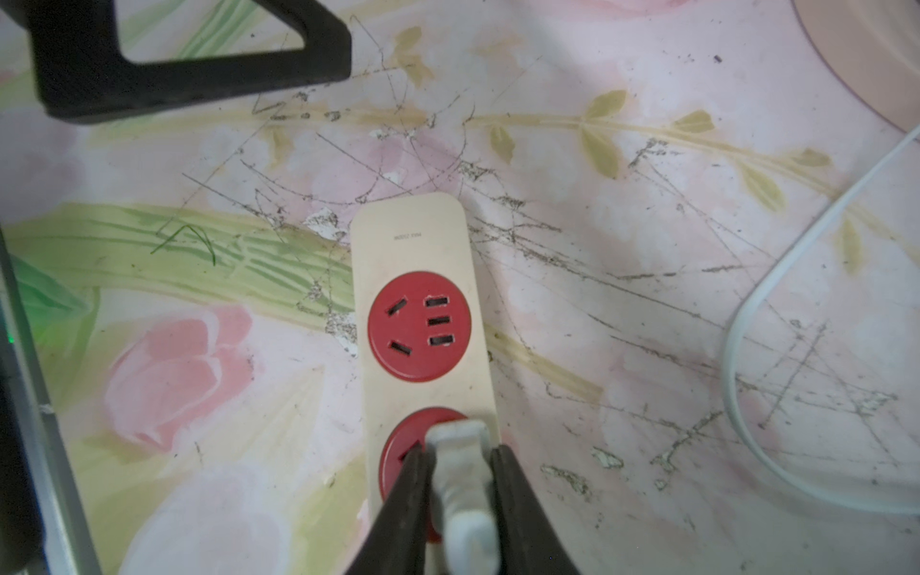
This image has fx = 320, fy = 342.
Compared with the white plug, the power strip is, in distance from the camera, farther.
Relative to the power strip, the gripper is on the right.
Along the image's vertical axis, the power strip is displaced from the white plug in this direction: up.
